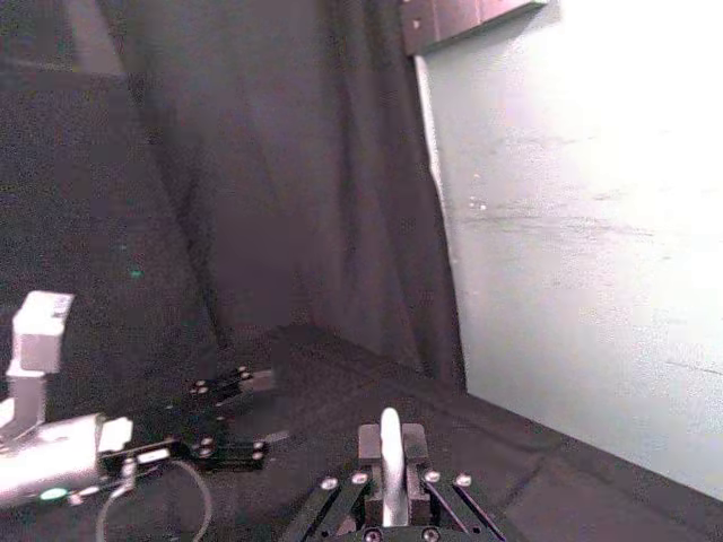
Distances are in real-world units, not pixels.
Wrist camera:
point-to-point distance the spot at (663, 146)–the spot at (365, 396):
0.51 metres.
the spot at (663, 146) depth estimate:
0.58 metres.
the spot at (97, 129) to the spot at (365, 396) depth separation:
0.09 metres.
depth of the spot at (324, 412):
0.58 metres.
the spot at (324, 412) to the spot at (97, 129) straight line:
0.56 metres.
